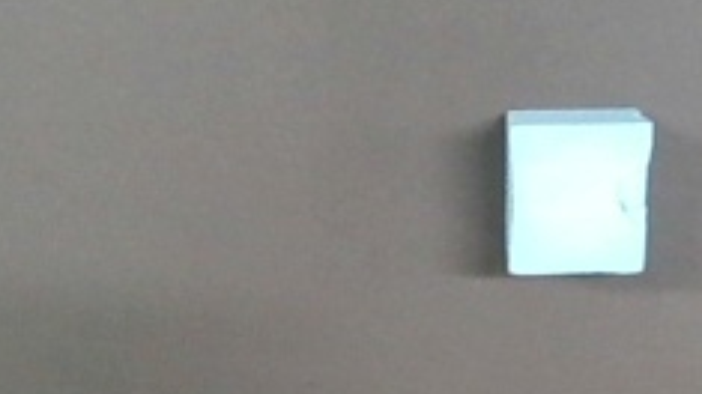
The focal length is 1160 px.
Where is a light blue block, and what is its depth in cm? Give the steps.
Pixel: (575, 159)
Edges: (579, 111), (579, 273)
Size in pixels = 273 - 111 = 162 px
Actual size ≈ 6.5 cm
Depth = focal length * actual size / size in pixels = 1160 * 6.5 / 162 = 46.5 cm
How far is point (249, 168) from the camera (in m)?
0.537
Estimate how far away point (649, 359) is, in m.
0.554
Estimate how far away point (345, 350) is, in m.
0.560
